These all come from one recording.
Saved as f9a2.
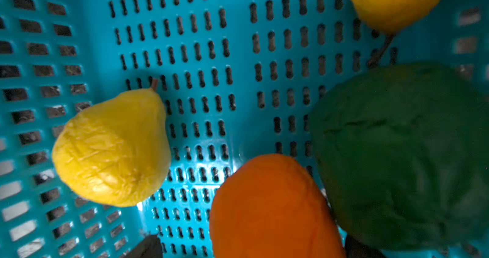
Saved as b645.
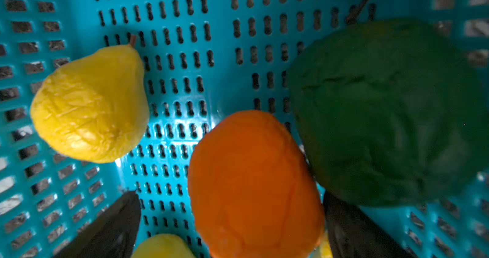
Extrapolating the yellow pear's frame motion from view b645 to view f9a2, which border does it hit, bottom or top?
bottom
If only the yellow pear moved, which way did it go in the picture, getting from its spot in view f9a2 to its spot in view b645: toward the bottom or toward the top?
toward the top
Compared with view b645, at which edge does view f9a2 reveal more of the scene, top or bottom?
top
